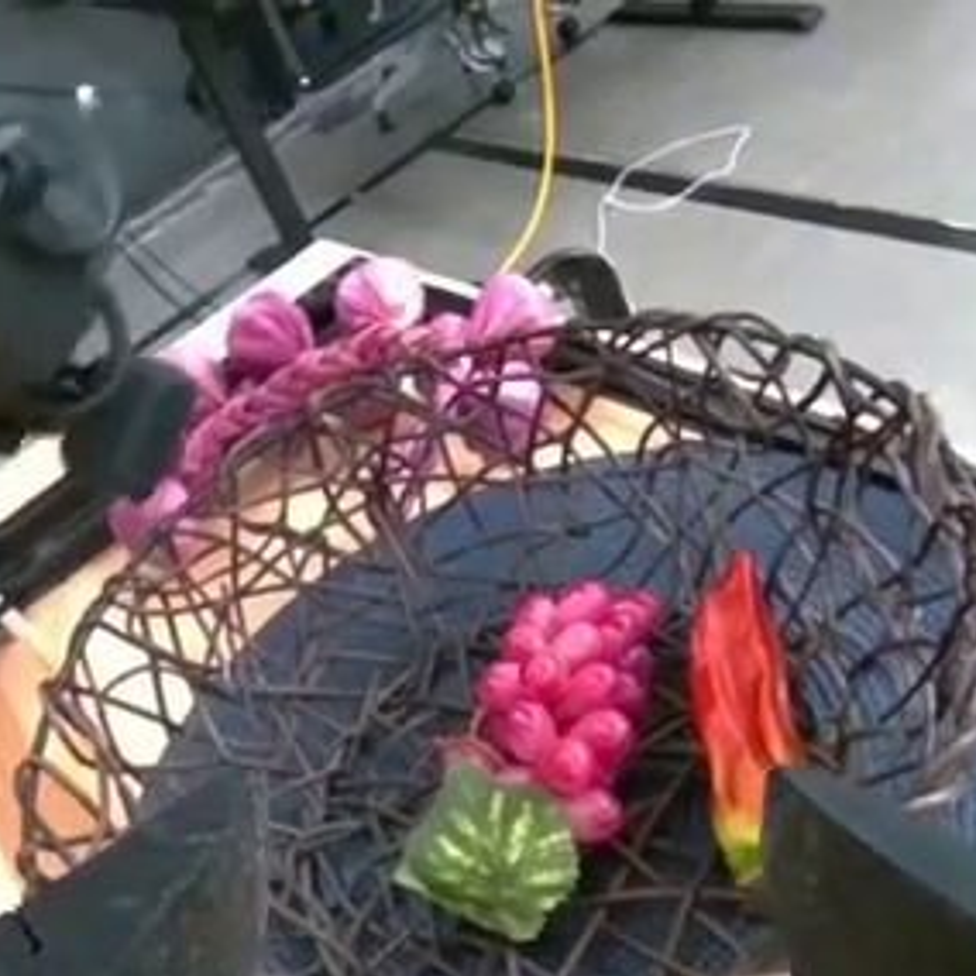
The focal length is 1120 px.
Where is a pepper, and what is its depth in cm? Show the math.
Pixel: (737, 654)
Endpoints: (694, 726), (792, 707)
Apparent size = √((792 − 694)² + (726 − 707)²) = 100 px
Physical size ≈ 3.3 cm
Distance from the camera = focal length × physical size ÷ apparent size = 1120 × 3.3 ÷ 100 = 37.0 cm
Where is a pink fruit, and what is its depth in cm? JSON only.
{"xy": [592, 809], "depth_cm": 35.3}
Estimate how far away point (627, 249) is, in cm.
244.4
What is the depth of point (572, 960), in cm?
35.8
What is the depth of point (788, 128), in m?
2.548
